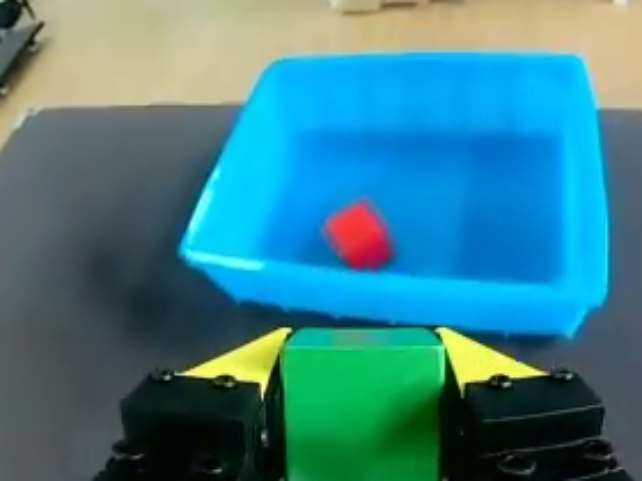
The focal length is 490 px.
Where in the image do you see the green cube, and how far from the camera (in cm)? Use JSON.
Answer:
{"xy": [363, 408], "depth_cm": 9.1}

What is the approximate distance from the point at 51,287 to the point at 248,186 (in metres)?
0.22

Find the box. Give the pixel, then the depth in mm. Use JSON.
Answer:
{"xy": [530, 289], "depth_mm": 205}

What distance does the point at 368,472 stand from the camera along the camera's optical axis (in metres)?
0.09

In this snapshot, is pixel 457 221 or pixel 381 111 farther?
pixel 381 111

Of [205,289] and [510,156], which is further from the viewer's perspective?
[205,289]

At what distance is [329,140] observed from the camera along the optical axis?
14.84 inches

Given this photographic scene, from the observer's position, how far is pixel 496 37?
1.42 metres

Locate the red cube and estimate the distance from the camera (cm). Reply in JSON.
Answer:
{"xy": [358, 237], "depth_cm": 29.1}

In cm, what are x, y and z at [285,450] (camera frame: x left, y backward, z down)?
(0.8, -9.1, 4.2)

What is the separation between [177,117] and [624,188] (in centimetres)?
41.1

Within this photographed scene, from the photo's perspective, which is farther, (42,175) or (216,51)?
(216,51)

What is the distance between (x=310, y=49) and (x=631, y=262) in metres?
1.57

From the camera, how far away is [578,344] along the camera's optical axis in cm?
24.7

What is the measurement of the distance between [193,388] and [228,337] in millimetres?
246

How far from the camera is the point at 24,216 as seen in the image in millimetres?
452

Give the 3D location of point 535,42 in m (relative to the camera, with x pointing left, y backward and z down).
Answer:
(-0.683, -1.352, -0.625)

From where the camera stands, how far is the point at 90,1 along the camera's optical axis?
2.59 metres

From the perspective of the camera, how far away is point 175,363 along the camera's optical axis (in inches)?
12.76

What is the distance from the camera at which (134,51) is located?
2.03 metres
